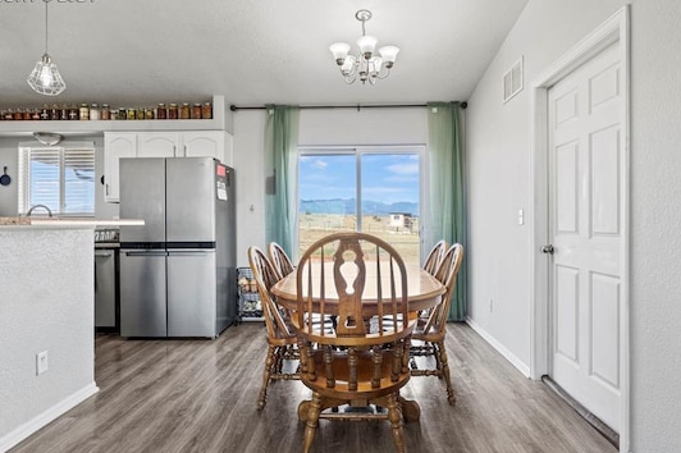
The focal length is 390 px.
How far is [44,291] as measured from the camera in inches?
84.9

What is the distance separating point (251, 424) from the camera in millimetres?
2082

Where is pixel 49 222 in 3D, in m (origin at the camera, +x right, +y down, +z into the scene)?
(-1.49, -0.02, 2.03)

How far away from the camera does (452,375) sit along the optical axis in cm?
272

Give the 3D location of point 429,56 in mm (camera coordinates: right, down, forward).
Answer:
(809, -1534, 3537)

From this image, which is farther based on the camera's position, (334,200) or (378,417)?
(334,200)

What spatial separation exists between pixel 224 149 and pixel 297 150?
2.64ft

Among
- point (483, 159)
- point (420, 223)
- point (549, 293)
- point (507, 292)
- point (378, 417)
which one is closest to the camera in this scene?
point (378, 417)

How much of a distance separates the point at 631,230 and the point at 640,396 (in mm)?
701

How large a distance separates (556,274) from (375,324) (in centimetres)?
150

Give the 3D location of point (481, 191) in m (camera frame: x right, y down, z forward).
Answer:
(1.42, -0.35, 3.90)

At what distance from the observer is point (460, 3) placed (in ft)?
9.26

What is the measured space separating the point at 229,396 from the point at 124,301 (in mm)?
2034

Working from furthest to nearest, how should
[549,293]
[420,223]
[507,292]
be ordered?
[420,223] > [507,292] > [549,293]

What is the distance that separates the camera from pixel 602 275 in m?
2.05

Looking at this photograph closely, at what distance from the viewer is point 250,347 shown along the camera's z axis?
3499 mm

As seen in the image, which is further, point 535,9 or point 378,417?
point 535,9

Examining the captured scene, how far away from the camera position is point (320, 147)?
460cm

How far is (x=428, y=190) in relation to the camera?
4.53 meters

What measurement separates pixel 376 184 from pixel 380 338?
3.18 m

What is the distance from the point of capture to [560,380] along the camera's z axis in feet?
8.16

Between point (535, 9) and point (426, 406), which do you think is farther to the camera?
point (535, 9)

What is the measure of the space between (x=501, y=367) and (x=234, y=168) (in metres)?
3.43
